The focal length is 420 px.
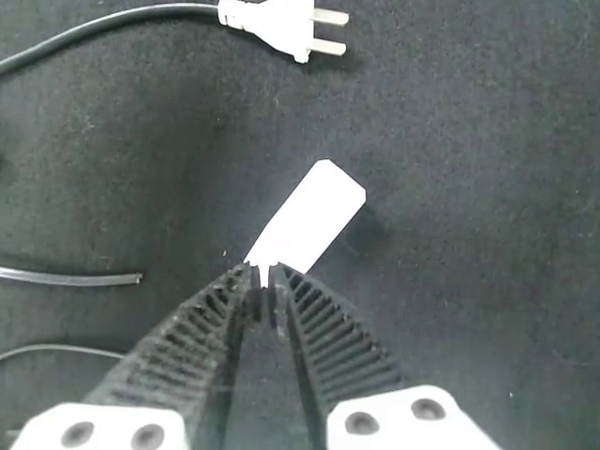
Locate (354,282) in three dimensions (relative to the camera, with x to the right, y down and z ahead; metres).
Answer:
(0.024, 0.026, 0.171)

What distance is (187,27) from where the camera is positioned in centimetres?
17.9

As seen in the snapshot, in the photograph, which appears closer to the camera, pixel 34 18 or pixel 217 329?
pixel 217 329

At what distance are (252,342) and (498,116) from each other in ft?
0.441

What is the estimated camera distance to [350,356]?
3.62 inches

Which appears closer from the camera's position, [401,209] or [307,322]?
[307,322]

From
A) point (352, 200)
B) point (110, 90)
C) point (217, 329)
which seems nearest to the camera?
point (217, 329)

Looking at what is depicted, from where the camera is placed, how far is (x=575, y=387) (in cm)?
16.8

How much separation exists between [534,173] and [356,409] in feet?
0.448

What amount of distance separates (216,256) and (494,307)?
113 millimetres

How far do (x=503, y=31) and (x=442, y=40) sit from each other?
0.98 inches

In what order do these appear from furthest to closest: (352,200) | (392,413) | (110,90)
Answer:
(110,90) > (352,200) > (392,413)

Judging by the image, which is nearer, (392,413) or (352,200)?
(392,413)

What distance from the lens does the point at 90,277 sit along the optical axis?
176 millimetres

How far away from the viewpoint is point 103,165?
7.00 inches

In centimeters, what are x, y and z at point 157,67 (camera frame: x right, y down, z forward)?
(-5.7, -6.3, 17.9)

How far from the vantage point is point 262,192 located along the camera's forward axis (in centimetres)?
17.4

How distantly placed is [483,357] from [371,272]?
55 millimetres

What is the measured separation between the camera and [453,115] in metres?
0.173

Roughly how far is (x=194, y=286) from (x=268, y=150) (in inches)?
2.50

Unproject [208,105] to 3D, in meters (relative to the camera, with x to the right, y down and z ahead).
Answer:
(-0.036, -0.047, 0.177)

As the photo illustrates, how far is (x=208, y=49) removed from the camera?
17.8 cm

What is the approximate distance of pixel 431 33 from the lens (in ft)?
0.572
